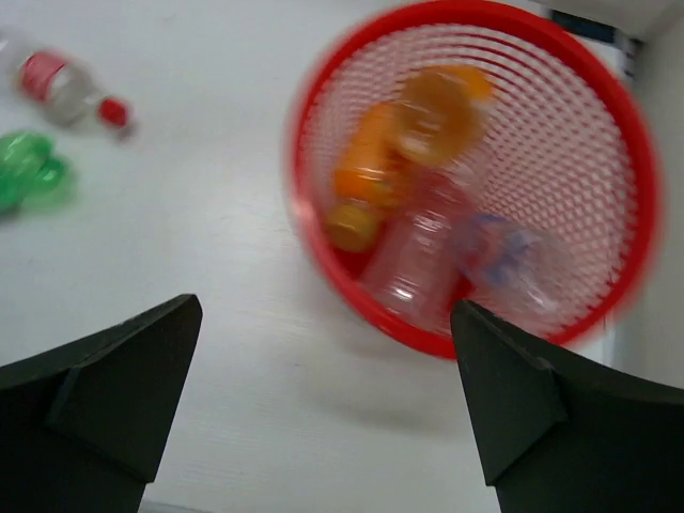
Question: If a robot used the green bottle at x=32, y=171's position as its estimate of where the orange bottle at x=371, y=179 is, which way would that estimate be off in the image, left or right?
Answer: Left

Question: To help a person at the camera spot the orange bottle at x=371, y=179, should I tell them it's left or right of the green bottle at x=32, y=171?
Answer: Right

